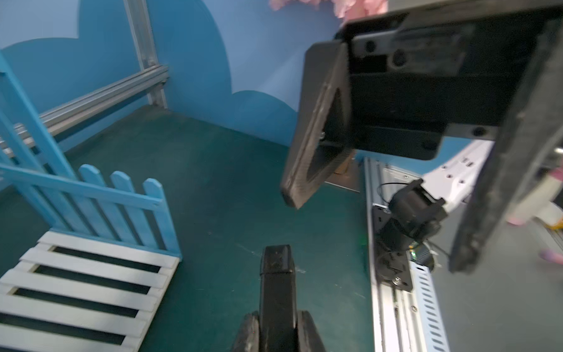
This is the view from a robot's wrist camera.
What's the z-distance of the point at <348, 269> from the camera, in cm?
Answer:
39.5 cm.
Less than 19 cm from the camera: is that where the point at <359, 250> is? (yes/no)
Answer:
No.
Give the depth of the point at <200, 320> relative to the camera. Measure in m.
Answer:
0.290 m.
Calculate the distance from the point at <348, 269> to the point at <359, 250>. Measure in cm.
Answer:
5.3 cm.
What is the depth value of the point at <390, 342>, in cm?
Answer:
31.9 cm.
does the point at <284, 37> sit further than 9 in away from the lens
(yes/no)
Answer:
Yes.
